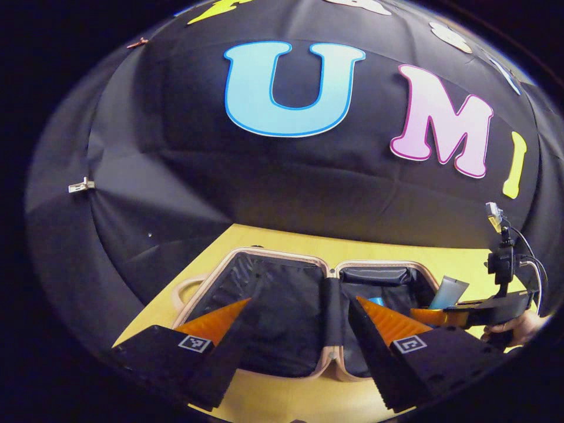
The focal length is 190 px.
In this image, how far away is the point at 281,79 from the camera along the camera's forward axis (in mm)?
318

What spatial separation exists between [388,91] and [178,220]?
0.736 meters

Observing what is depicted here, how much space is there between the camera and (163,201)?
1.761ft

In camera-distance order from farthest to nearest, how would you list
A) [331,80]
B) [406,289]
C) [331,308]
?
[406,289] → [331,80] → [331,308]

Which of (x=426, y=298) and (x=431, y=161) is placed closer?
(x=426, y=298)

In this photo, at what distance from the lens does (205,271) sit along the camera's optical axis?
44.7 centimetres

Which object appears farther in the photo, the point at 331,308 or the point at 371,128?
the point at 371,128

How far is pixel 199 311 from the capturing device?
25.6 centimetres

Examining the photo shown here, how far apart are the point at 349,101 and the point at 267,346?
0.532 m

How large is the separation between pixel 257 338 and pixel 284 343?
0.138 feet

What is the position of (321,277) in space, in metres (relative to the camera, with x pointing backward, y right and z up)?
(-0.369, 0.078, -0.155)

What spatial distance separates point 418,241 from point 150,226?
0.909 m

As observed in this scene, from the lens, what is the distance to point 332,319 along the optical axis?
0.238 metres

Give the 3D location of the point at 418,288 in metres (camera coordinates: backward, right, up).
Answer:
(-0.321, 0.309, -0.206)

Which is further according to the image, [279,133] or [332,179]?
[332,179]

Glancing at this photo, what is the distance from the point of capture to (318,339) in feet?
0.727

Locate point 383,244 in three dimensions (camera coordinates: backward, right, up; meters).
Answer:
(-0.565, 0.337, -0.125)

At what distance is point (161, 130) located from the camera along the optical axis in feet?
1.415

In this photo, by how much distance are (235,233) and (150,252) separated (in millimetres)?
336

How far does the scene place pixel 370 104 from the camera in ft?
1.046

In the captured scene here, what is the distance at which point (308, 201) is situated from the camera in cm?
51.2

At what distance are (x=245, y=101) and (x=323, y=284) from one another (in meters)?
0.468

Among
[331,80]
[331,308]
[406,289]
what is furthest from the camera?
[406,289]
